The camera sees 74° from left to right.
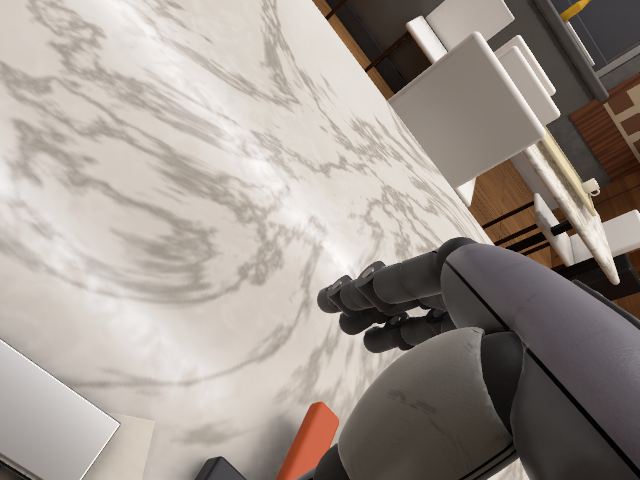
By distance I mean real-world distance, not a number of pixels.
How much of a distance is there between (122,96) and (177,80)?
0.282ft

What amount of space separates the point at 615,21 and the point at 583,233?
82.91 inches

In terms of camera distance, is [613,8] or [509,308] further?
[613,8]

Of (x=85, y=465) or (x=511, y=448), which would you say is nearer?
(x=511, y=448)

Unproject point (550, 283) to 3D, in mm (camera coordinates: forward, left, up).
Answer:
(83, -45, -9)

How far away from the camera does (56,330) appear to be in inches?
11.80

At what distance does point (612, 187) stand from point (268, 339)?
543.4 centimetres

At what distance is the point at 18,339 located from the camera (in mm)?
282

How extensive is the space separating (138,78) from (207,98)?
0.086 metres

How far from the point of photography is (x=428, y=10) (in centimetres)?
293.5

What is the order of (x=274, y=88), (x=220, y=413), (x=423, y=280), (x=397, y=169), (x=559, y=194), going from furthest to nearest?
(x=559, y=194) > (x=397, y=169) > (x=274, y=88) > (x=220, y=413) > (x=423, y=280)

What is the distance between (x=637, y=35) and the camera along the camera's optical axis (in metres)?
3.191

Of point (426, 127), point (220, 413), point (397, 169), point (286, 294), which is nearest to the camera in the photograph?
point (220, 413)

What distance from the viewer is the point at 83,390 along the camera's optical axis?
0.295 metres

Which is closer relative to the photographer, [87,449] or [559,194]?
[87,449]

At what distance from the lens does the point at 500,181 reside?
172.05 inches

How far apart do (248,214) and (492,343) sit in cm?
42.5

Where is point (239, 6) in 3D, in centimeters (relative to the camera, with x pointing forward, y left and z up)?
(67.4, 12.8, 37.0)

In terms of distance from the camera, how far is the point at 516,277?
0.289 ft

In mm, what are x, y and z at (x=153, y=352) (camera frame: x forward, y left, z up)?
(341, 133, -90)

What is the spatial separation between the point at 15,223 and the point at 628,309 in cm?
395.3

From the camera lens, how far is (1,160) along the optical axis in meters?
0.324

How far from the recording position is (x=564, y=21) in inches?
112.72
